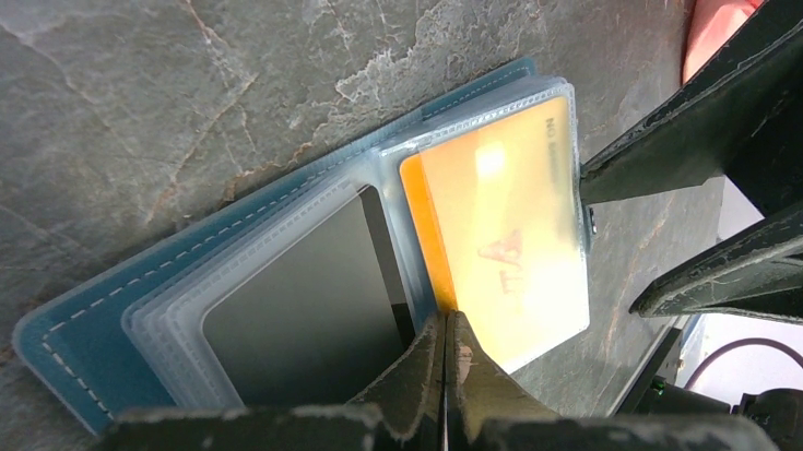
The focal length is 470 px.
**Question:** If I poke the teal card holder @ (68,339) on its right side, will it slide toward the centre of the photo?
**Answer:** no

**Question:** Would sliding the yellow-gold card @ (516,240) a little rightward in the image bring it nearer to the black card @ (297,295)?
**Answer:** no

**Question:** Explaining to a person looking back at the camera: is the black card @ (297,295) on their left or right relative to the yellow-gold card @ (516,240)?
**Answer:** right

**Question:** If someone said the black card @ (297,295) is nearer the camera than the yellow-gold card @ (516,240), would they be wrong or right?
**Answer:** right

